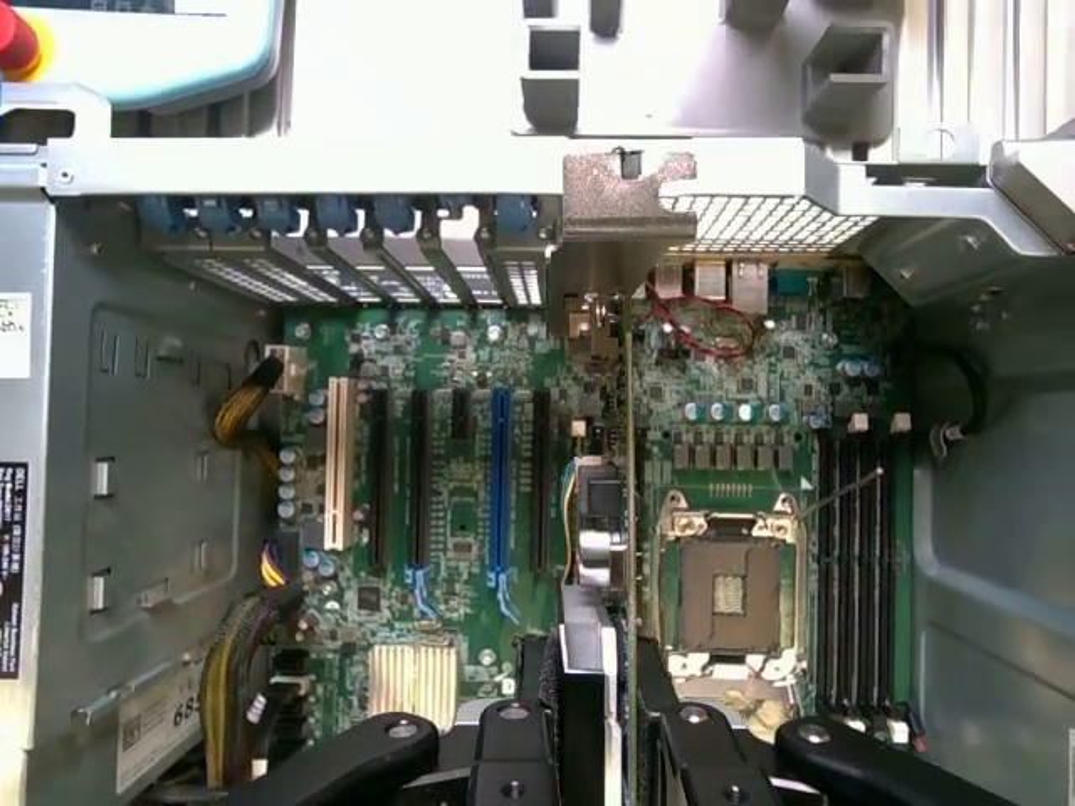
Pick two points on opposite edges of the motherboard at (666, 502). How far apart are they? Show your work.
Physical span ≈ 31.9 cm
Endpoints: (279, 517), (905, 493)
Span in the image = √((905 - 279)² + (517 - 493)²) = 626 px
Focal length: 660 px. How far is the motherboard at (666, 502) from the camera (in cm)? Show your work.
Depth = focal length × physical span / span in the image = 660 × 31.9 / 626 = 33.6 cm
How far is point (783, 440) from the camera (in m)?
0.33
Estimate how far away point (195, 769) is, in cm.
28.4
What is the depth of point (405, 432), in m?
0.34
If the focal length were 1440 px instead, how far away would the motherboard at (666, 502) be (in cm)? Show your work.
Depth = focal length × physical span / span in the image = 1440 × 31.9 / 626 = 73.4 cm
